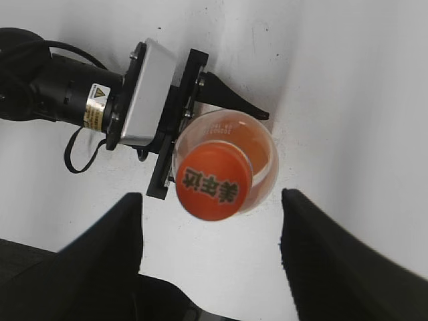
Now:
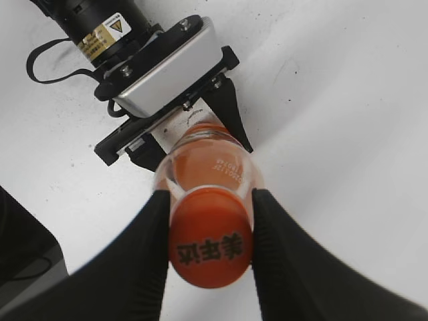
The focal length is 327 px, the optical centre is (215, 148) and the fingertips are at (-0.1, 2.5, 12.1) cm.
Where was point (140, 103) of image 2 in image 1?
[138, 132]
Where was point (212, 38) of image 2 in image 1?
[159, 49]
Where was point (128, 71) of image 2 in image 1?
[117, 116]
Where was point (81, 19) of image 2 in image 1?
[73, 106]
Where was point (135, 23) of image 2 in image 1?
[111, 82]
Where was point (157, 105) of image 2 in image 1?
[153, 126]
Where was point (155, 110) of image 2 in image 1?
[154, 131]
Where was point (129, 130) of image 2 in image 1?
[160, 161]
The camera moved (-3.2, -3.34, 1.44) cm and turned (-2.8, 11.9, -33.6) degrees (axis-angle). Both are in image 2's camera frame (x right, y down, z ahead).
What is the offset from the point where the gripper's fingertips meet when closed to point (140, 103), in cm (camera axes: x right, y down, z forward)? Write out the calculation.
In image 1: (138, 132)
Lens distortion: small
Corrected for the turn = (138, 132) rotated by (2.8, -11.9, 33.6) degrees = (94, 52)
Parallax in y = 52 - 103 = -51 px
Pixels from centre = 52 - 148 = -96 px
Depth = (focal length * move down - pixels from centre * move ahead) / parallax = (327 * (-3.34) - (-96) * 1.44) / (-51) = (-1092.18 - (-138.24)) / (-51) = -953.94 / (-51) = 18.7 cm
Right of the camera = (x - centre x) * depth / focal length = (140 - 215) * 18.7 / 327 = -4.3 cm
Down from the camera = (y - centre y) * depth / focal length = (103 - 148) * 18.7 / 327 = -2.6 cm
Offset = (right, down, depth) - fingertips = (-4.3, -2.6, 18.7) - (-0.1, 2.5, 12.1) = (-4.2, -5.1, 6.6) cm
Between the fingers? no
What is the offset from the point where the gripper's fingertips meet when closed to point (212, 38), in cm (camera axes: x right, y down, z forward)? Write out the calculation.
In image 1: (159, 49)
Lens distortion: small
Corrected for the turn = (159, 49) rotated by (2.8, -11.9, 33.6) degrees = (162, -7)
Parallax in x = 162 - 212 = -50 px
Pixels from centre = 162 - 215 = -53 px
Depth = (focal length * move right - pixels from centre * move ahead) / parallax = (327 * (-3.2) - (-53) * 1.44) / (-50) = (-1046.4 - (-76.32)) / (-50) = -970.08 / (-50) = 19.4 cm
Right of the camera = (x - centre x) * depth / focal length = (212 - 215) * 19.4 / 327 = -0.2 cm
Down from the camera = (y - centre y) * depth / focal length = (38 - 148) * 19.4 / 327 = -6.5 cm
Offset = (right, down, depth) - fingertips = (-0.2, -6.5, 19.4) - (-0.1, 2.5, 12.1) = (-0.1, -9.0, 7.3) cm
Between the fingers? no
